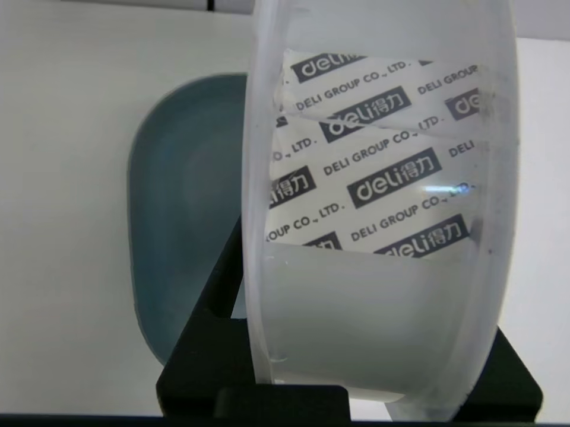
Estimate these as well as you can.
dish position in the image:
(176, 196)
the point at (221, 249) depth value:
18.3 centimetres.
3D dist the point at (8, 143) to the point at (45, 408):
11.7 centimetres.
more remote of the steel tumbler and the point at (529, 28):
Not in frame.
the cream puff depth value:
Not in view.
